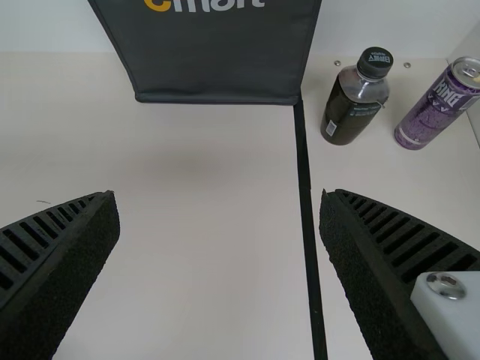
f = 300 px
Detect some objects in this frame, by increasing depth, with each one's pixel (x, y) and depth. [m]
purple beverage can: [457, 87], 0.373 m
dark plastic bottle: [359, 91], 0.393 m
black emart bag: [183, 51], 0.446 m

